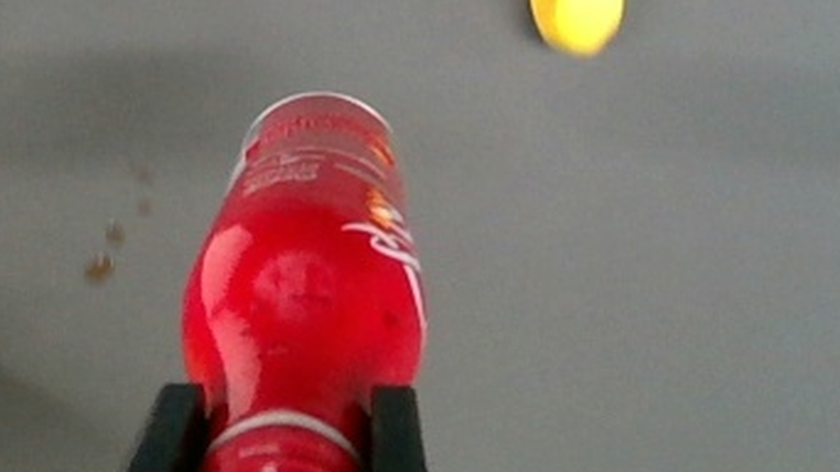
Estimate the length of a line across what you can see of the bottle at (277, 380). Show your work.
Physical size ≈ 3.8 cm
Endpoints: (192, 380), (408, 382)
Apparent size = sqrt((408 - 192)^2 + (382 - 380)^2) = 216 px
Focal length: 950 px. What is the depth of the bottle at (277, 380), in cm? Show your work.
Depth = focal length * physical size / apparent size = 950 * 3.8 / 216 = 16.7 cm
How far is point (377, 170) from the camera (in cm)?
22.9
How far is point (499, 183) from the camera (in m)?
0.544
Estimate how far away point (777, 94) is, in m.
0.517
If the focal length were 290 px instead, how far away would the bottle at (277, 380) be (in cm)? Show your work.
Depth = focal length * physical size / apparent size = 290 * 3.8 / 216 = 5.1 cm
